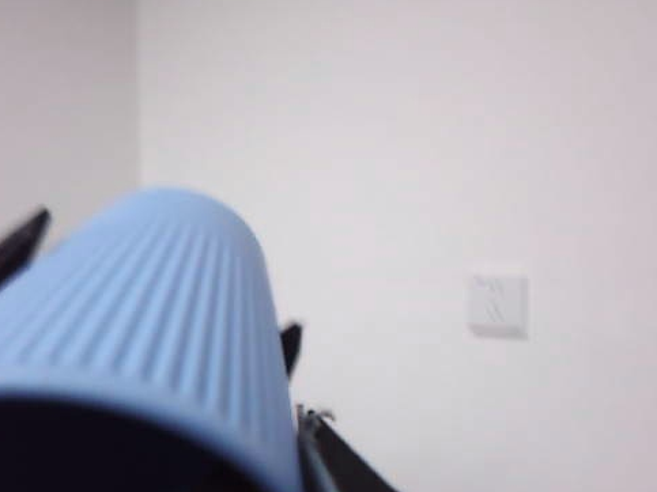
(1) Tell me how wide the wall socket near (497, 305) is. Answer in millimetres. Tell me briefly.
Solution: The width of the wall socket near (497, 305) is 85 millimetres.
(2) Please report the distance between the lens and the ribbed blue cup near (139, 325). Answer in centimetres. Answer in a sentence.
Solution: The distance from the camera to the ribbed blue cup near (139, 325) is 9.7 centimetres.
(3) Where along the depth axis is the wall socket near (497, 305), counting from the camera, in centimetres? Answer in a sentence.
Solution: In this image, the depth of the wall socket near (497, 305) is roughly 91.3 centimetres.
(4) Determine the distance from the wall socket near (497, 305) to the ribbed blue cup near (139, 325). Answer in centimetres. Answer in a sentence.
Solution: The actual distance between the wall socket near (497, 305) and the ribbed blue cup near (139, 325) is close to 87.6 centimetres.
